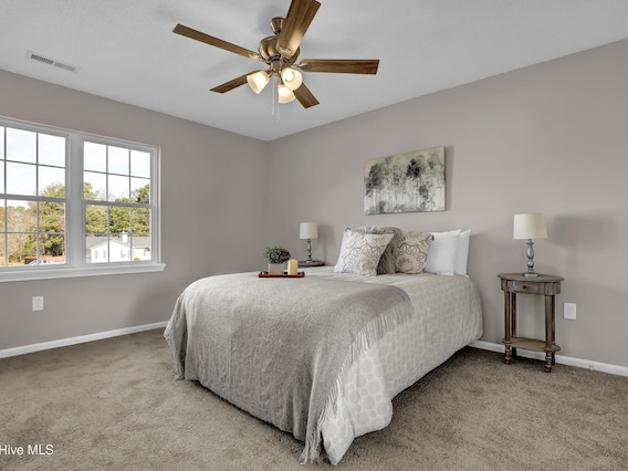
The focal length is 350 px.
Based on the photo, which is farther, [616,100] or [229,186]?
[229,186]

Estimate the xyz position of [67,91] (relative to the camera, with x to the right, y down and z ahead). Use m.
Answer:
(-2.47, -1.45, 3.51)

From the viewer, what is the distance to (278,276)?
2.73 meters

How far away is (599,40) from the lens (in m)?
2.77

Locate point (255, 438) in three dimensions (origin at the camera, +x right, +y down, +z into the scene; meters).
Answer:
(-0.31, 1.08, 1.87)

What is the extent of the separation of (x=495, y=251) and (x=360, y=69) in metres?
2.10

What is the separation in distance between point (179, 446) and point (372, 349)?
110cm

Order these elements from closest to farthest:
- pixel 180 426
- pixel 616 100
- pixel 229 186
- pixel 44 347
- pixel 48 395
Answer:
pixel 180 426 < pixel 48 395 < pixel 616 100 < pixel 44 347 < pixel 229 186

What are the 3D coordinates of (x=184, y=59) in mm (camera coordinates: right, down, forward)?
(-1107, -1500, 2986)

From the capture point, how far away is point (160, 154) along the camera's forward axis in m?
4.22

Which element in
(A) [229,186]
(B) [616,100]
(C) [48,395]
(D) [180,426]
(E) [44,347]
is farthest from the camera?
(A) [229,186]

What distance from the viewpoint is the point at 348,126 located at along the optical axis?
14.7 ft

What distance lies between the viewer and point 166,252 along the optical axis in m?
4.27

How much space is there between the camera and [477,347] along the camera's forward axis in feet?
11.3

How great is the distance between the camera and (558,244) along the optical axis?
9.88 ft

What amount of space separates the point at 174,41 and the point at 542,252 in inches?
138

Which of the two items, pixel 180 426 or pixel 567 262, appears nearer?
pixel 180 426

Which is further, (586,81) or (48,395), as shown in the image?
(586,81)

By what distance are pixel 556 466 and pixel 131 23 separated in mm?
3630

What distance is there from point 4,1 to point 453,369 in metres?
4.11

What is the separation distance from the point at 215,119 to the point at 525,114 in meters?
3.44

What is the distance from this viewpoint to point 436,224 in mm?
3729

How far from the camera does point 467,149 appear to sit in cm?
353
